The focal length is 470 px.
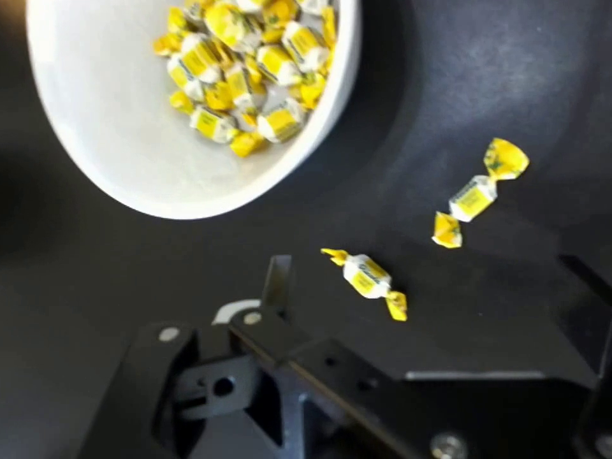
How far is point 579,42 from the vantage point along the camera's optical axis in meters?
0.195

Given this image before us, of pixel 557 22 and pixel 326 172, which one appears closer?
pixel 557 22

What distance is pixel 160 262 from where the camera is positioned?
12.70 inches

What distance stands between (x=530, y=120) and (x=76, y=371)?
1.206 feet

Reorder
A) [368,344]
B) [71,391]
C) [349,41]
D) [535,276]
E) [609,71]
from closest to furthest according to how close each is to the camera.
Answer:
[349,41], [609,71], [535,276], [368,344], [71,391]

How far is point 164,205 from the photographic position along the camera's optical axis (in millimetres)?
214

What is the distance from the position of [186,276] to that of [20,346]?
19.5 cm

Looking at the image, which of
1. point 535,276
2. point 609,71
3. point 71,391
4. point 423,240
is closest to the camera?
point 609,71

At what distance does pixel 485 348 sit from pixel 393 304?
52 millimetres

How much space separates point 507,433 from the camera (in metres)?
0.080

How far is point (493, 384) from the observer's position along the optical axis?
92mm

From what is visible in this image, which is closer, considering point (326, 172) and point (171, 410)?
point (171, 410)

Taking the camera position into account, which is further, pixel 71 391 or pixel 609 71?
pixel 71 391

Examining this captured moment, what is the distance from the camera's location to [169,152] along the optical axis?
0.840ft

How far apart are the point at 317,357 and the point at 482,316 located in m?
0.166

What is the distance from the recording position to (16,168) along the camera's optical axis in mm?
372

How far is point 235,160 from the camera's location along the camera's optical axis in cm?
26.0

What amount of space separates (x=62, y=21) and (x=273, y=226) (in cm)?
14.5

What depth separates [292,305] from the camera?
0.281m

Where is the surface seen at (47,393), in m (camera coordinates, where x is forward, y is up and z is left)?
(0.402, -0.136, 0.213)

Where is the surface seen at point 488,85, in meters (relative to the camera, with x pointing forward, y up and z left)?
(0.214, 0.068, -0.085)

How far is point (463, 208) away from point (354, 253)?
2.66 inches

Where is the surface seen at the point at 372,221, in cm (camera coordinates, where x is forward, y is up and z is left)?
(25.0, 0.4, -3.6)
